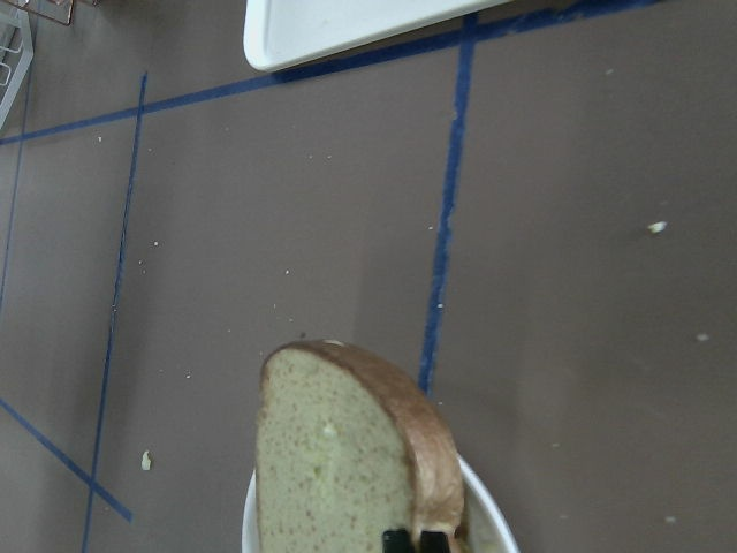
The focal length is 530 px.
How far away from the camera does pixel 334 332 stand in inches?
13.77

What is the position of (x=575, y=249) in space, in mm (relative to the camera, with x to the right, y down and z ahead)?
(97, -12, 251)

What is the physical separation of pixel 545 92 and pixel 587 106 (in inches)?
0.95

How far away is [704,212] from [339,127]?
22.7 cm

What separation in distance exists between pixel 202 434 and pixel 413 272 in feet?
0.813

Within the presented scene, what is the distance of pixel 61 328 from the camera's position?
664 millimetres

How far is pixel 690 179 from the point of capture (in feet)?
0.728

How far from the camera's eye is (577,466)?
242mm

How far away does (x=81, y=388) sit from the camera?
0.608m

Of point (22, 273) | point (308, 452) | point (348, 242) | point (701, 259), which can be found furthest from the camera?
point (22, 273)

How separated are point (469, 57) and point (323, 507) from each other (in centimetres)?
24.4

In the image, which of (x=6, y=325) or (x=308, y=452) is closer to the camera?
(x=308, y=452)

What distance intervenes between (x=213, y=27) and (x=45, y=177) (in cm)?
42.4

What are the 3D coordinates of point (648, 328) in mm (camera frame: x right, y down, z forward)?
(119, 23, 227)

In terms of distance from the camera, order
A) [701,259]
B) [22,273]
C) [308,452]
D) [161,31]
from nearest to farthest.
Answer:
[308,452], [701,259], [161,31], [22,273]

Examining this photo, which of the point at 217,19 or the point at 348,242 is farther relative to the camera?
the point at 217,19

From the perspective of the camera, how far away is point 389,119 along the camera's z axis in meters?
0.333

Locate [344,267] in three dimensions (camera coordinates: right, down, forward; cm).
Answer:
(-1.6, -0.5, 34.8)

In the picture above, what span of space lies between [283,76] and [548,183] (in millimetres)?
238

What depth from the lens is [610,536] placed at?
0.755 ft

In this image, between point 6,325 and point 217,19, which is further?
point 6,325

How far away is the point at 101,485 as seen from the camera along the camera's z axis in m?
0.552

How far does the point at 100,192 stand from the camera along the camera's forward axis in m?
0.616
